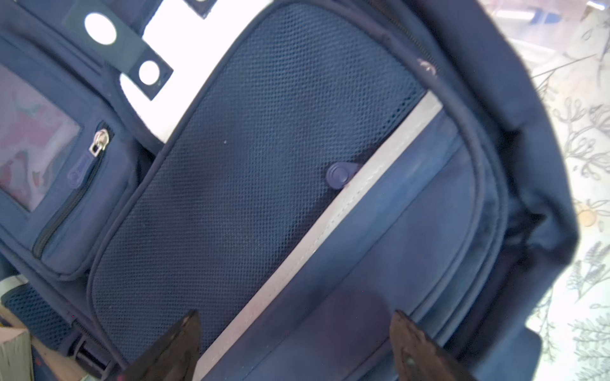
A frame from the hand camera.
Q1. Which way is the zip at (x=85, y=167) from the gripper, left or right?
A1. left

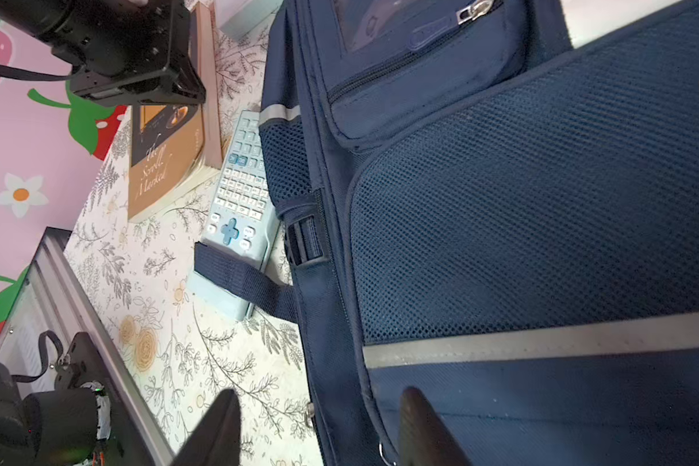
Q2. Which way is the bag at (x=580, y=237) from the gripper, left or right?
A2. right

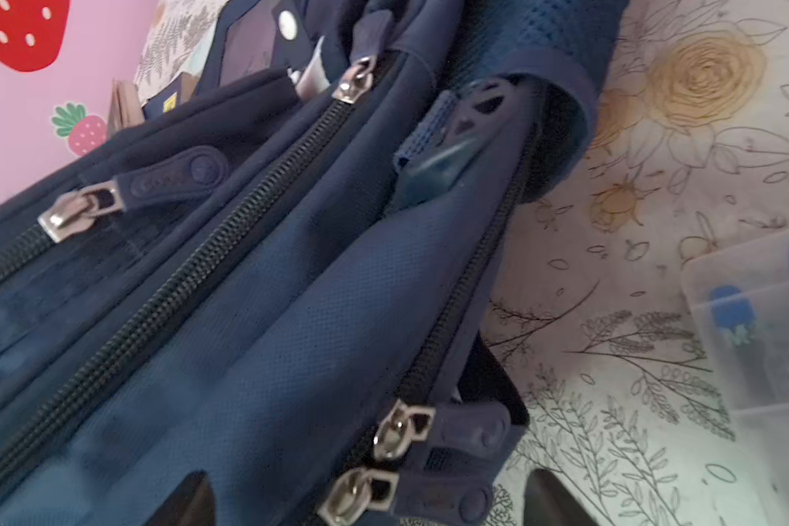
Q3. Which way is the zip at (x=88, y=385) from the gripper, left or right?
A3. left

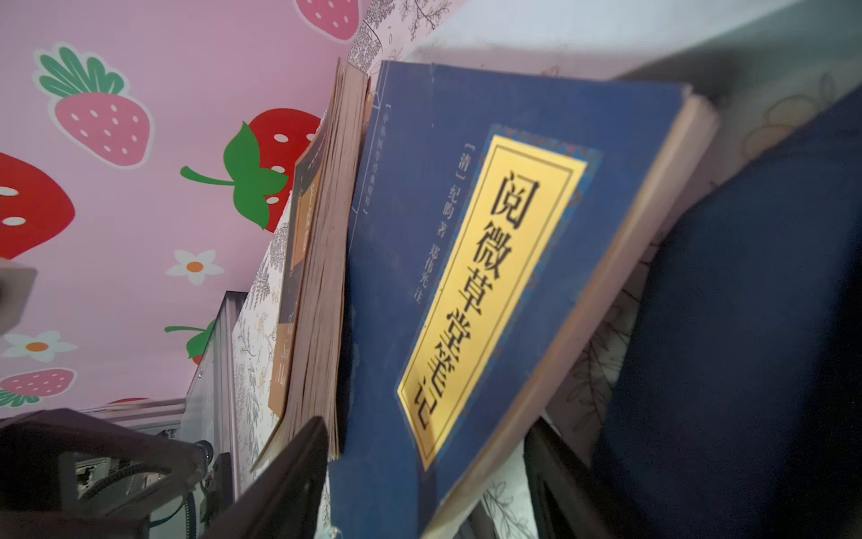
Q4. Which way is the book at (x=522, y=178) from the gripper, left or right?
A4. right

